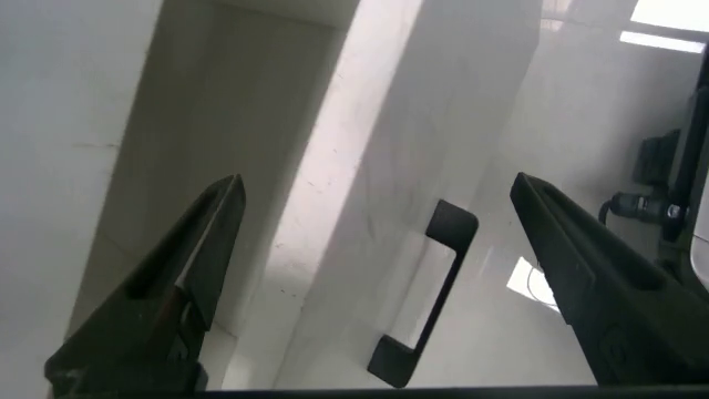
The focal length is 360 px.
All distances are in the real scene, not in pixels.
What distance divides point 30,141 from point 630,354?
0.180m

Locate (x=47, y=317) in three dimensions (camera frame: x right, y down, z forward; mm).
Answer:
(-125, 47, 148)

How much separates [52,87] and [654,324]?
0.583ft

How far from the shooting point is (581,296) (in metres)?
0.088

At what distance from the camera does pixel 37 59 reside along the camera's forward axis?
0.115 meters

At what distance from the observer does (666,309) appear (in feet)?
0.229

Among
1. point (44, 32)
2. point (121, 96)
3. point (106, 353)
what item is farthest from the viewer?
point (121, 96)

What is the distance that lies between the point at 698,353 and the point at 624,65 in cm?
68.7

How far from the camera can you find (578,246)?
0.091 metres

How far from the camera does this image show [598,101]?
0.602 meters

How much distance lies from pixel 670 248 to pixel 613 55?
41.5 cm

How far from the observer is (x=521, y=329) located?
612 millimetres

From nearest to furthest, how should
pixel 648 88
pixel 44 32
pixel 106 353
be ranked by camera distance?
pixel 106 353 < pixel 44 32 < pixel 648 88

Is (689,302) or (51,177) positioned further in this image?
(51,177)

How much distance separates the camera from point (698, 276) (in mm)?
293

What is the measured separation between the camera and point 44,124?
0.403 feet

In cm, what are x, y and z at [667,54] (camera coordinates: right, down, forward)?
(50.1, -23.4, 56.1)

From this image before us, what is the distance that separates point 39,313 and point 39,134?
0.074 meters

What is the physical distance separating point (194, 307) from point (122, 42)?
106mm

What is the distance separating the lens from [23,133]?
0.119 metres

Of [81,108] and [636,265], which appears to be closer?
[636,265]

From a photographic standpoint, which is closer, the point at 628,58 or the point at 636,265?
the point at 636,265

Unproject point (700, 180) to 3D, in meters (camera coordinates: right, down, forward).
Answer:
(0.296, -0.020, 0.300)
